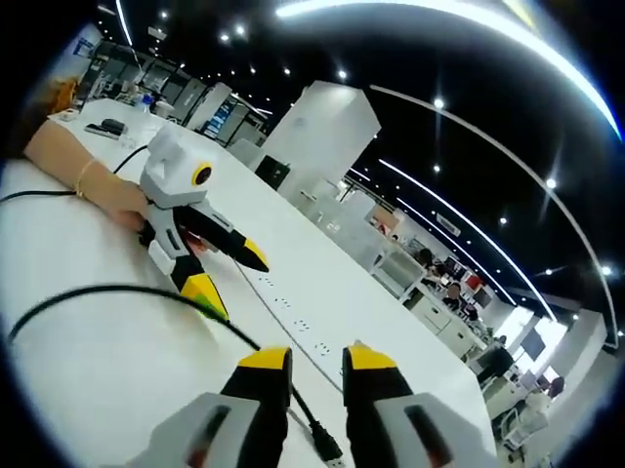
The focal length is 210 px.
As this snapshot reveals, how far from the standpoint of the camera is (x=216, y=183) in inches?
21.65

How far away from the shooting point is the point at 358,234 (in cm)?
106.8

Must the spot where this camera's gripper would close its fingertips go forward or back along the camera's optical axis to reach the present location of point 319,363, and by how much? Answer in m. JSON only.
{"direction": "forward", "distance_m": 0.094}

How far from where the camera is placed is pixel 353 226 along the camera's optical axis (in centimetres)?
106.2

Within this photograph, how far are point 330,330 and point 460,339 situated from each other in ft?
6.752

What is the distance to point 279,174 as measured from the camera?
101.57 inches

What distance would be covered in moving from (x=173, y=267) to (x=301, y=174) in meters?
2.785

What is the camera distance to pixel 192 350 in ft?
0.444

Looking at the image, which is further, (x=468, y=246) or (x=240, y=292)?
(x=468, y=246)

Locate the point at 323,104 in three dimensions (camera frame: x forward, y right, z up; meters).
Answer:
(2.483, 0.114, 2.071)

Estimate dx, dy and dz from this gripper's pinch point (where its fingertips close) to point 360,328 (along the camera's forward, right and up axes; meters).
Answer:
(0.238, 0.074, -0.100)

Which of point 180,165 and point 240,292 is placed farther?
point 240,292

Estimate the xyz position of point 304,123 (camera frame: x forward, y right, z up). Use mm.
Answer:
(2618, -171, 1803)

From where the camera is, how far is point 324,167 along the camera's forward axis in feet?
9.594

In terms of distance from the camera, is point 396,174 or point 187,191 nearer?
point 187,191

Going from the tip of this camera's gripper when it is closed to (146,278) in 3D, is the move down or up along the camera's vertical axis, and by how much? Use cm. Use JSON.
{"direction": "up", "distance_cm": 2.3}

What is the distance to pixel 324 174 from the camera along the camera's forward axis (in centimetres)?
302.4

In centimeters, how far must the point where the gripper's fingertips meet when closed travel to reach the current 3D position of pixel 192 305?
12.0

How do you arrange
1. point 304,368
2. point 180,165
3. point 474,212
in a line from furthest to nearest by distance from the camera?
1. point 474,212
2. point 304,368
3. point 180,165

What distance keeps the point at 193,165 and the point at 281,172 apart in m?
2.603

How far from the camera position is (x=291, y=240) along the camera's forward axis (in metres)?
0.558

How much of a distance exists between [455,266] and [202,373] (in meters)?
4.960

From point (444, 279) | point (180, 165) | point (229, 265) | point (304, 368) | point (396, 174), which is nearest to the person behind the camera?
point (180, 165)

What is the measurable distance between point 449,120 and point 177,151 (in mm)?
3247

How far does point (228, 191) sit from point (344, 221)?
643 millimetres

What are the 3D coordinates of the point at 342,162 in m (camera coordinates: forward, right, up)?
(3.100, 0.423, 1.358)

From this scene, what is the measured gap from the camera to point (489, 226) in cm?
329.1
